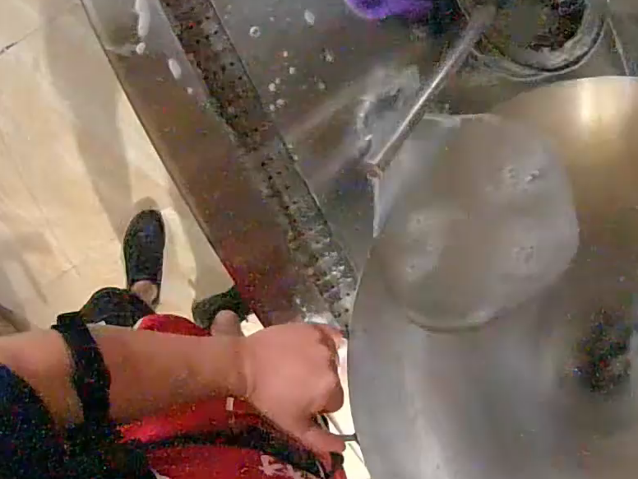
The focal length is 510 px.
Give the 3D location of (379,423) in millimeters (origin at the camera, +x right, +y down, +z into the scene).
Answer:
(62, 200, 516)

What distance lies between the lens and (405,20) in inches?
22.83

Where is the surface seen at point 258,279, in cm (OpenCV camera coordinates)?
(-7.2, 4.7, 60.0)

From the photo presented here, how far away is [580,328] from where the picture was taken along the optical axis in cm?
55.4

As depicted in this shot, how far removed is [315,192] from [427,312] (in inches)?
7.93

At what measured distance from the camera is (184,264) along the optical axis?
1.29m

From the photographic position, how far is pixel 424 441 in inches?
20.35

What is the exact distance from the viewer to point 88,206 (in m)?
1.20

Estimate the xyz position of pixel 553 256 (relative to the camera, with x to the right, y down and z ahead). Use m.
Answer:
(0.287, 0.024, 0.572)

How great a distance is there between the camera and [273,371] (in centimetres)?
41.4

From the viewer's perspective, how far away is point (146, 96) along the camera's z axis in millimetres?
507

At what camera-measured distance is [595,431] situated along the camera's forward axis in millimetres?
500

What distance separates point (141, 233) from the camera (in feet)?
4.08
